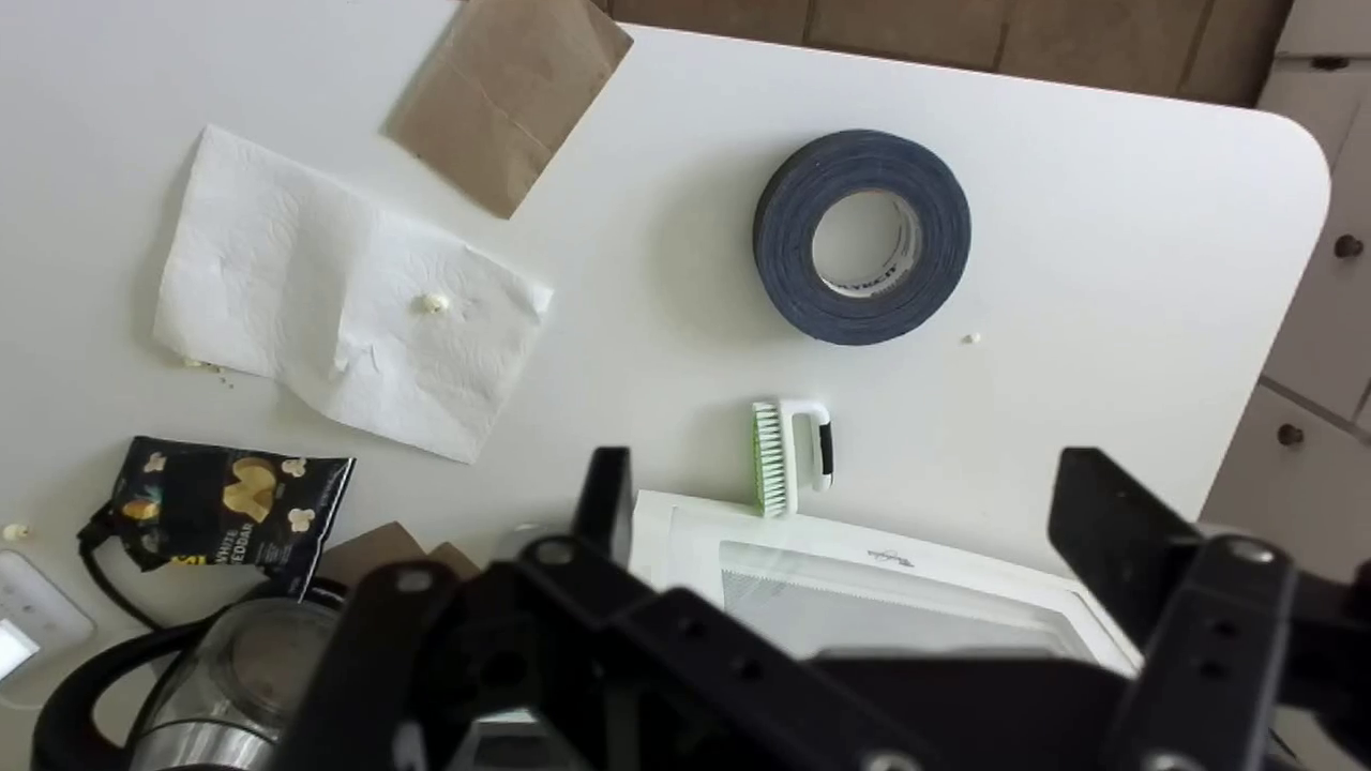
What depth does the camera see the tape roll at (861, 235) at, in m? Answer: 0.607
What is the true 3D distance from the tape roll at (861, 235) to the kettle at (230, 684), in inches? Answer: 23.5
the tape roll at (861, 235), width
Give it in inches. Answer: 6.3
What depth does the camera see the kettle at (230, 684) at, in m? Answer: 0.607
